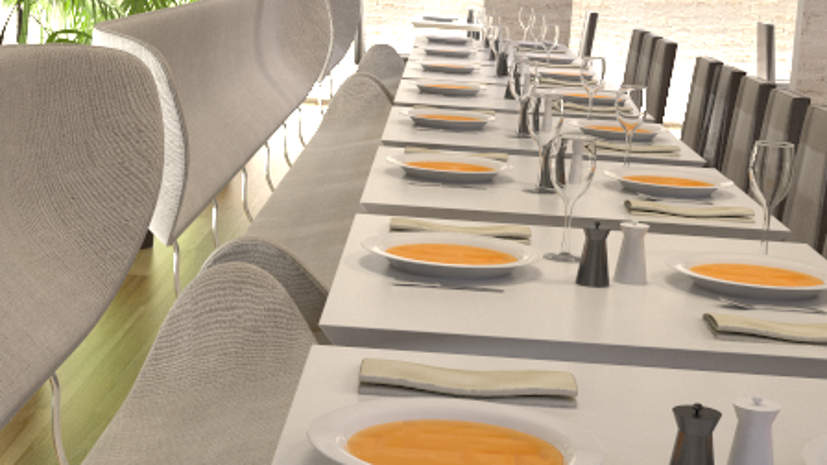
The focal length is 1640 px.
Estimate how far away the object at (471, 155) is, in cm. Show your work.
Opposite edges: (401, 148), (508, 160)
Actual span ≈ 28.9 cm
Span in the image = √((508 - 401)² + (160 - 148)²) = 108 px
Distance from the camera = focal length · actual span / span in the image = 1640 · 28.9 / 108 = 438.9 cm
